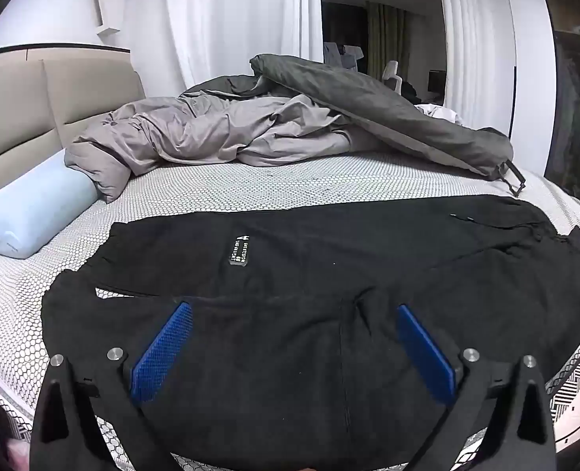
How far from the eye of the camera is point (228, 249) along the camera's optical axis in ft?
1.12

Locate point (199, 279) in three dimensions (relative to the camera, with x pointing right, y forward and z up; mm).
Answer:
(-115, 292, -55)

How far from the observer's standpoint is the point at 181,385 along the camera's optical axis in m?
0.17

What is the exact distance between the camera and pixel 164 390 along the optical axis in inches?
6.24

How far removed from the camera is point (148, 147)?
26.00 inches

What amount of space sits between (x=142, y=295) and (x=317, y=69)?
0.88 m

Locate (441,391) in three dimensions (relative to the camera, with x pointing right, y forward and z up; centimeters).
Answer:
(5.2, 5.9, -5.4)

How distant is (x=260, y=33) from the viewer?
4.989ft

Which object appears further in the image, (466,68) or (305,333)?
(466,68)

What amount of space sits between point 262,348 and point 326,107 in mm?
750

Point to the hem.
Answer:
(64, 287)

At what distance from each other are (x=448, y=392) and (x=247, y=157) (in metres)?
0.75

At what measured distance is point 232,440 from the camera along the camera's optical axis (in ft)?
0.42

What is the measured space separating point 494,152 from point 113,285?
1062 millimetres

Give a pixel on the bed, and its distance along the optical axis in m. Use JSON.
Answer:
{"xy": [260, 185], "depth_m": 0.599}

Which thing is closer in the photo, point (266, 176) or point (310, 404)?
point (310, 404)

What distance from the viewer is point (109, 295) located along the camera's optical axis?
25.3 centimetres

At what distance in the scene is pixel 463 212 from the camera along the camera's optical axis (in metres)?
0.39

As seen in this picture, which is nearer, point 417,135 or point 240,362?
point 240,362
